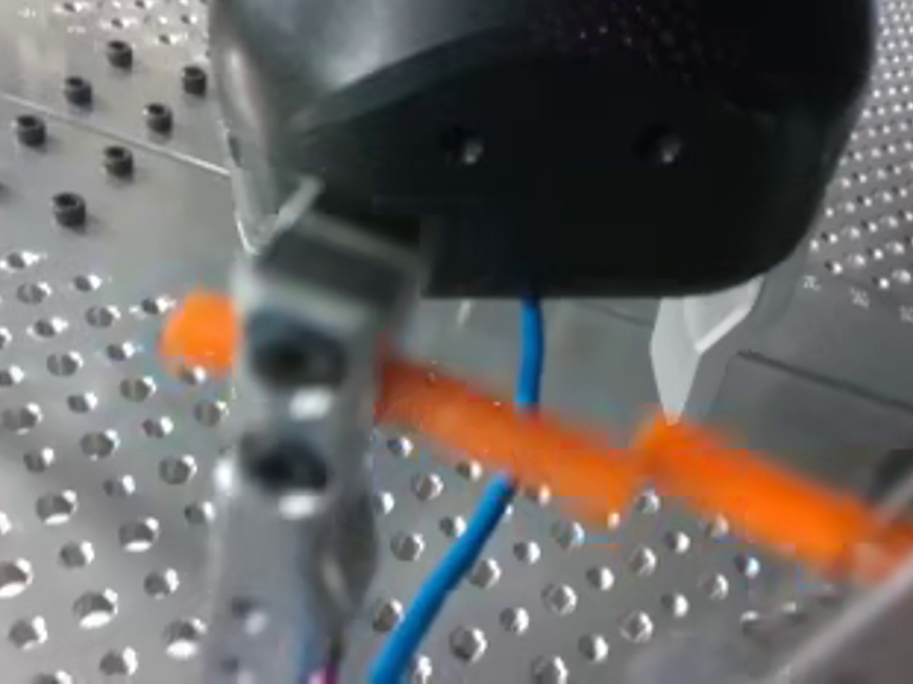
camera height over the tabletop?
approx. 18.9 centimeters

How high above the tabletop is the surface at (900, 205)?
approx. 0.0 centimeters

